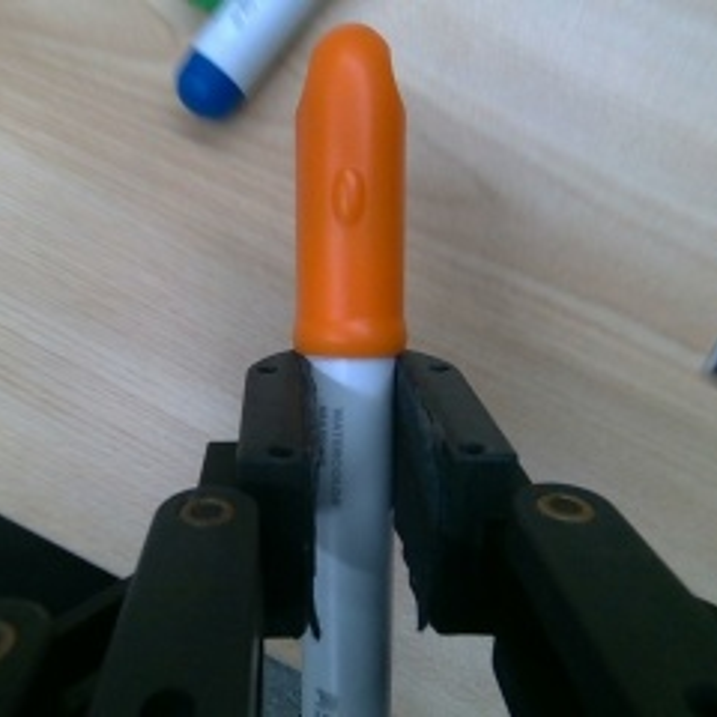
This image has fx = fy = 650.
### If the two objects switched spots, which would shift left in the camera's view, the blue cap @ (210, 94) or the orange-capped marker @ (362, 225)?
the orange-capped marker

### After turning this image a quarter turn counterclockwise, is the blue cap @ (210, 94) above or below the orange-capped marker @ (362, 225)?
below

### If this image loads line by line from the bottom up, which of the blue cap @ (210, 94) or the orange-capped marker @ (362, 225) appears on screen first?
the orange-capped marker

